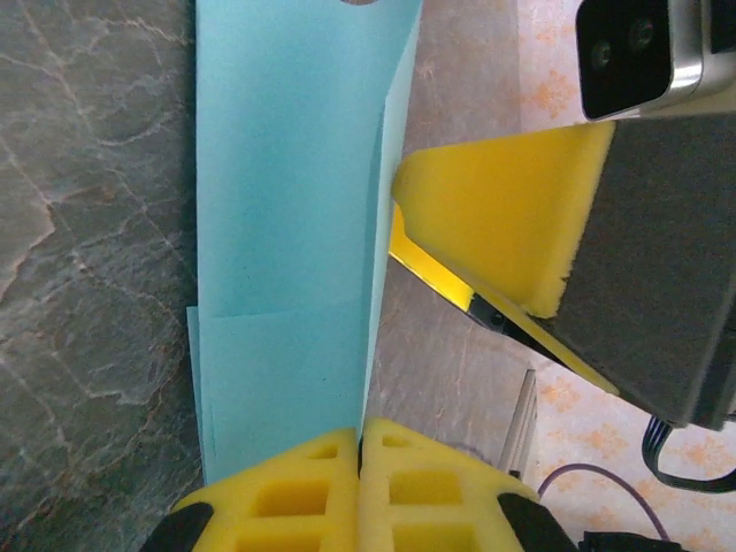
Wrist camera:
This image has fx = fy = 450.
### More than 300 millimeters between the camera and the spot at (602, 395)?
Yep

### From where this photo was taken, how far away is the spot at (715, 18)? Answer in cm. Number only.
11.9

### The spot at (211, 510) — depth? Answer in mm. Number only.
60

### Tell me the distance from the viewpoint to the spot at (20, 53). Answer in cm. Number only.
7.0

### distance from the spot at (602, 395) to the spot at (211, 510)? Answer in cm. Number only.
68.2

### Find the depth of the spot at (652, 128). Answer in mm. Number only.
72

